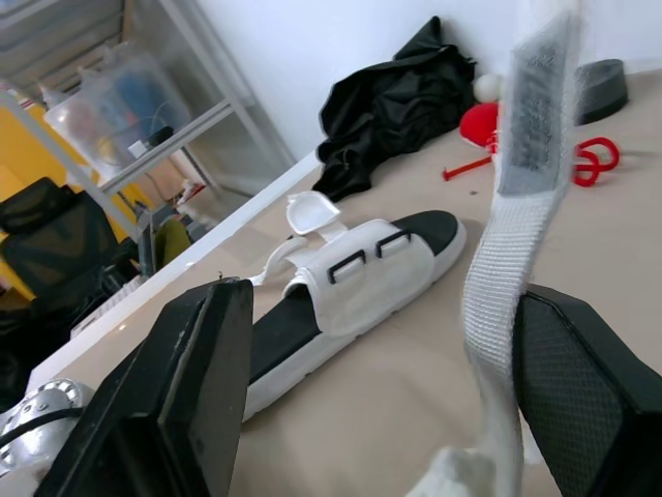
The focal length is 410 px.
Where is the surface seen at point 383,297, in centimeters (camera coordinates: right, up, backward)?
(4.1, -3.9, -32.2)

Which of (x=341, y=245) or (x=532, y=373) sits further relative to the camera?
(x=341, y=245)

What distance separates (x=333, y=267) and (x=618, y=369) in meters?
0.24

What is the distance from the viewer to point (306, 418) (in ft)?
0.97

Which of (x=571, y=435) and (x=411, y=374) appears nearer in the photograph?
(x=571, y=435)

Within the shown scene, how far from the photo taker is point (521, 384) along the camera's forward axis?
8.0 cm

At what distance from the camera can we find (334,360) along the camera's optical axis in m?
0.33

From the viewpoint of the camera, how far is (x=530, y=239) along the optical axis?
8.3cm

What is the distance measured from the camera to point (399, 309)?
0.34 m

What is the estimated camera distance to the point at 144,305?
0.66 meters

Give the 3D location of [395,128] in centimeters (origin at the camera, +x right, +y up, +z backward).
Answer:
(9.1, 17.2, -57.9)

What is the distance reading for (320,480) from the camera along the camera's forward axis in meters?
0.25

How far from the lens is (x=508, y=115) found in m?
0.09

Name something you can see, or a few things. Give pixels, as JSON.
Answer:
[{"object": "white strap", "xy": [517, 238]}]

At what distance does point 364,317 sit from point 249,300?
0.768ft

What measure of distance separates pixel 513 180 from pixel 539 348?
3.8 centimetres

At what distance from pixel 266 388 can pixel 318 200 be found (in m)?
0.20

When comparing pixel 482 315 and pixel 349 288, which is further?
pixel 349 288
